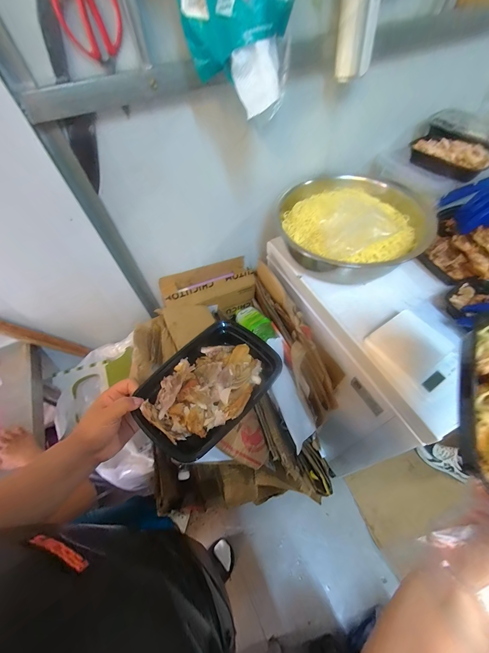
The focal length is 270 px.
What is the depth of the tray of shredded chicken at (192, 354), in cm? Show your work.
Edge pixels: (152, 443), (258, 337)
Actual span: about 22.4 cm
Span in pixels = sqrt((258 - 152)^2 + (443 - 337)^2) = 150 px
Depth = focal length * actual span / span in pixels = 270 * 22.4 / 150 = 40.3 cm
